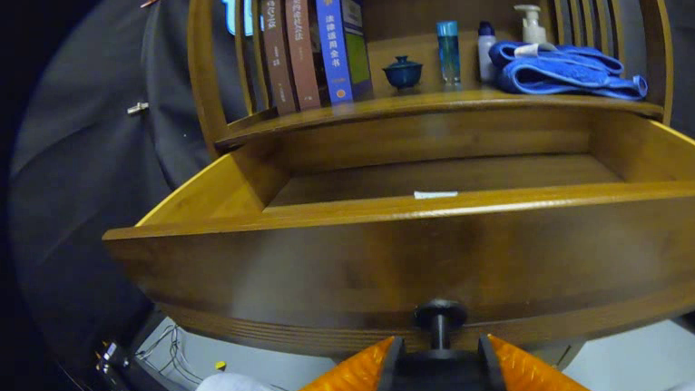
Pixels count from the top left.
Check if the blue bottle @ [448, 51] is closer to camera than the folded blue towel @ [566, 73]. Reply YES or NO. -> NO
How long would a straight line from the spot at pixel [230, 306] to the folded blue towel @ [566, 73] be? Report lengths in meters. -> 0.399
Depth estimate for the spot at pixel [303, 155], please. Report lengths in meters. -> 0.451
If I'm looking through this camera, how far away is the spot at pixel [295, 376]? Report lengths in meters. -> 0.748
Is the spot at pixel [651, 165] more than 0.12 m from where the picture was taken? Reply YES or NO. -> YES
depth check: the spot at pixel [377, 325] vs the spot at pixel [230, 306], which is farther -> spot at pixel [230, 306]
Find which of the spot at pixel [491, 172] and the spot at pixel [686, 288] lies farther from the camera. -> spot at pixel [491, 172]
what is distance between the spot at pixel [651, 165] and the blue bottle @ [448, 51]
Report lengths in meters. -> 0.383
